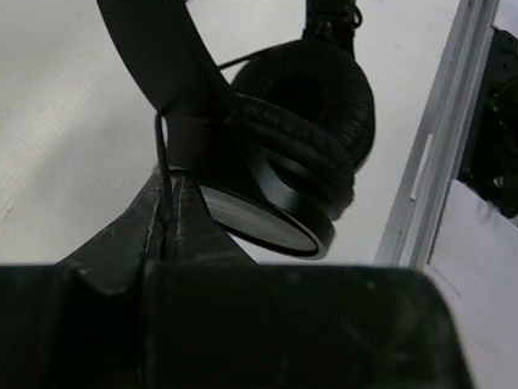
**Looking at this image, if the gripper moves 0.1m forward, will the fingertips stop short of the earpad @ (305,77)?
1: Yes 2: No**
2

**In terms of the image's left and right, which way does the curved headband go to reach the earpad?
1: left 2: right**
2

**Is the curved headband closer to the camera or farther from it than the earpad?
1: closer 2: farther**
1

